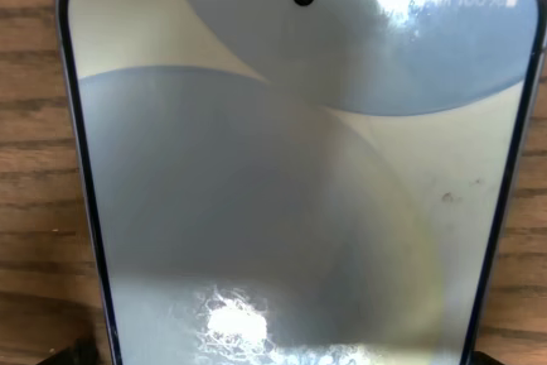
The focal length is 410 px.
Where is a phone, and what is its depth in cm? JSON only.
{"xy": [300, 121], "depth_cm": 7.4}
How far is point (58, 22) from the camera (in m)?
0.070
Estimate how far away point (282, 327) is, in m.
0.090
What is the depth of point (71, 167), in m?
0.079
